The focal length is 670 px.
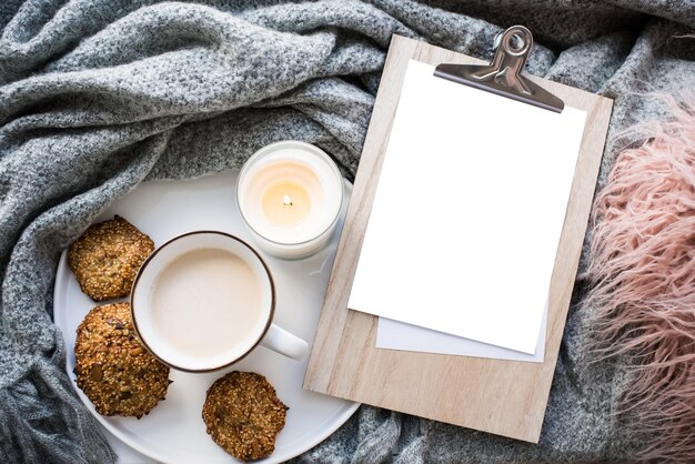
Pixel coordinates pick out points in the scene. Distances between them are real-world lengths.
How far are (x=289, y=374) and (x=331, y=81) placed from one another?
0.98 feet

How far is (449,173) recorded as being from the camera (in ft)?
2.23

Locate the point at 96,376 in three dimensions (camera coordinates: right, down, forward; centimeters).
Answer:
(-24, 14, 63)

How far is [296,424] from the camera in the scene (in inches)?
26.2

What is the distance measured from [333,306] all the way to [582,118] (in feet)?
1.06

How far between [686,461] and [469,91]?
0.44 metres

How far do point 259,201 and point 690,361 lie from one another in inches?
18.0

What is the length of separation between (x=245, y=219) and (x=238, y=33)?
7.2 inches

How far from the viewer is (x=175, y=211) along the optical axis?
0.68m

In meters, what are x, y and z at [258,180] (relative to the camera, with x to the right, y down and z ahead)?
(-0.09, -0.05, 0.64)

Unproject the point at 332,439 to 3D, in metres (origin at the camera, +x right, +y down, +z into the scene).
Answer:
(-0.02, 0.21, 0.67)

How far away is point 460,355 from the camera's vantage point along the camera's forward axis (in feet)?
2.19

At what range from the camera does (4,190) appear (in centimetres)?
65

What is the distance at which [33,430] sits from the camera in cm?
65

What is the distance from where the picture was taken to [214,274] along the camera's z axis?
2.04 feet

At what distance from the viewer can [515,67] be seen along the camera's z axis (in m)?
0.67

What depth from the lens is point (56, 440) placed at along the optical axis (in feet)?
2.15

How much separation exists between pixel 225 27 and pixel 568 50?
1.20 ft
